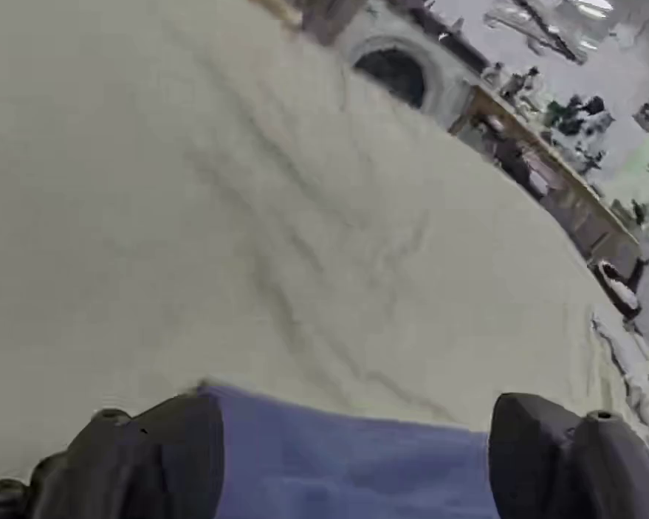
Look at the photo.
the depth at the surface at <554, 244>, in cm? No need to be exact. 111 centimetres
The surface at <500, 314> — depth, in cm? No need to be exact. 55 centimetres
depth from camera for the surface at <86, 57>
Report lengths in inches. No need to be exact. 13 inches
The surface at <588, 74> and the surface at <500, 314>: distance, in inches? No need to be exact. 292 inches
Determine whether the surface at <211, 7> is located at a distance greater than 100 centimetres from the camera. no
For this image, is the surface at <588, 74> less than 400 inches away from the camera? yes
